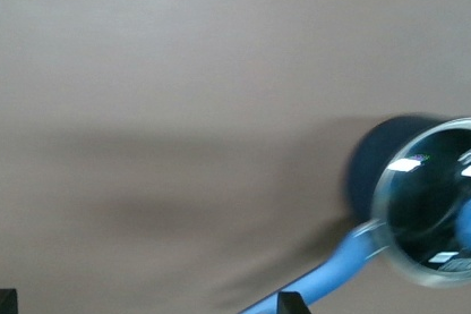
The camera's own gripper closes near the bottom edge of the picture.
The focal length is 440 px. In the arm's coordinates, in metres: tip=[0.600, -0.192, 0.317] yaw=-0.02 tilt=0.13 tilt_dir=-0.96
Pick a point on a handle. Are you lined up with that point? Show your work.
Handle: at (316, 285)
Where the gripper would land: (144, 133)
Gap right in the picture ~ 0.163 m
Gap up in the picture ~ -0.137 m
Picture right, in the arm's axes = (cos(yaw), sin(yaw)) = (cos(-0.02), sin(-0.02)) = (1.000, -0.020)
Picture up, in the arm's axes = (-sin(yaw), cos(yaw)) = (0.020, 1.000)
Move = gap right * picture right + gap up * picture up = 0.163 * (1.000, -0.020) + (-0.137) * (0.020, 1.000) = (0.160, -0.140) m
Goal = tip + move = (0.600, -0.192) + (0.160, -0.140) = (0.760, -0.332) m
Distance to move = sqrt(0.160**2 + (-0.140)**2) = 0.213 m
Lined up (within 0.02 m)? 0.213 >= 0.02, so no
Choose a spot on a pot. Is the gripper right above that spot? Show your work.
Pot: at (422, 197)
Where the gripper would land: (144, 133)
Gap right in the picture ~ 0.264 m
Gap up in the picture ~ -0.052 m
Picture right, in the arm's axes = (cos(yaw), sin(yaw)) = (cos(-0.02), sin(-0.02)) = (1.000, -0.020)
Picture up, in the arm's axes = (-sin(yaw), cos(yaw)) = (0.020, 1.000)
Move = gap right * picture right + gap up * picture up = 0.264 * (1.000, -0.020) + (-0.052) * (0.020, 1.000) = (0.263, -0.057) m
Goal = tip + move = (0.600, -0.192) + (0.263, -0.057) = (0.863, -0.249) m
Distance to move = sqrt(0.263**2 + (-0.057)**2) = 0.269 m
Lined up (within 0.02 m)? 0.269 >= 0.02, so no
